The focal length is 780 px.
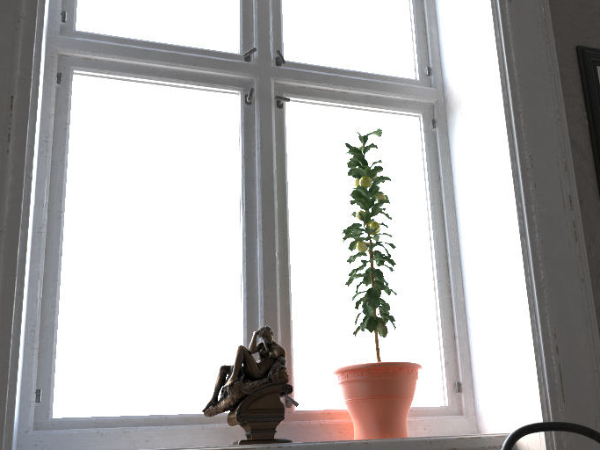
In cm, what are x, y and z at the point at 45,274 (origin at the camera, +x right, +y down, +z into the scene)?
(-70, 14, 223)

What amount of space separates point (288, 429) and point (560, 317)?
2.79ft

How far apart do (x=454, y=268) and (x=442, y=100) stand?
632 millimetres

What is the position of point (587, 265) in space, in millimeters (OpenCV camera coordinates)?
(864, 123, 2278)

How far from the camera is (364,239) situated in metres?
2.40

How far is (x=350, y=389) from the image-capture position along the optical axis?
2206mm

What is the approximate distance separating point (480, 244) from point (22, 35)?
1.46 metres

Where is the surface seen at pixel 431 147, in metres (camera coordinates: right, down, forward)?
(0.47, -0.28, 2.76)

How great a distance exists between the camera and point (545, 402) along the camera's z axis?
213 cm

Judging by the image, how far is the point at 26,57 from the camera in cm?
196

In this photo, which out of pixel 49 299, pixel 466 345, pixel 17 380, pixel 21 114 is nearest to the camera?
pixel 17 380

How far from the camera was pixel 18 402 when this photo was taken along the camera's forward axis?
1.98 metres

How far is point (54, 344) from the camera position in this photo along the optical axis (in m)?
2.18

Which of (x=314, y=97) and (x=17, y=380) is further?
(x=314, y=97)

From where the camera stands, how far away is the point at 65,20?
2.47 metres

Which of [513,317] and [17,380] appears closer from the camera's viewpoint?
[17,380]

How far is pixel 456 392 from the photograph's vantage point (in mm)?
2488

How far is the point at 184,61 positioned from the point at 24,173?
2.68ft

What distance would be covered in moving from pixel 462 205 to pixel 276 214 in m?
0.65

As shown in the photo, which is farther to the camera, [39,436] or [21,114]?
[39,436]

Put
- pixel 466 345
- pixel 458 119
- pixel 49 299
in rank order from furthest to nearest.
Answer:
pixel 458 119 > pixel 466 345 > pixel 49 299

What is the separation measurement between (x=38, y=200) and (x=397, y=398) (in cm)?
115

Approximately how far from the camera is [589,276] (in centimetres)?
227
